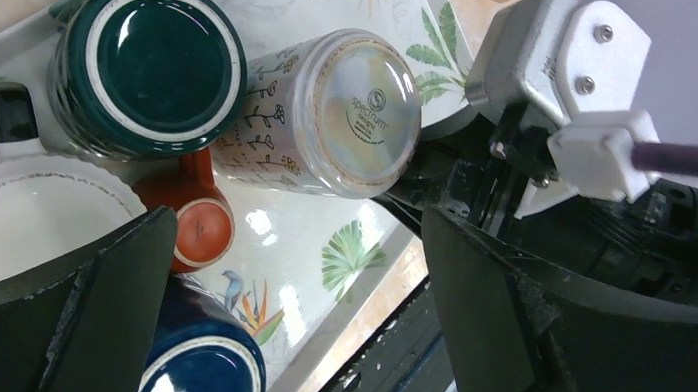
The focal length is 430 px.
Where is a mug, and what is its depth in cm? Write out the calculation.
Location: (147, 67)
Edges: (80, 7), (220, 131)
Apparent size = √((220 − 80)² + (131 − 7)²) = 187 px
True size ≈ 7.8 cm
Depth = focal length × true size / apparent size = 430 × 7.8 / 187 = 17.9 cm
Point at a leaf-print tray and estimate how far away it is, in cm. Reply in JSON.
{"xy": [317, 247], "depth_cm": 35.1}
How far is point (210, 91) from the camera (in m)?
0.204
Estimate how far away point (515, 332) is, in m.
0.086
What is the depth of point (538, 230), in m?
0.190
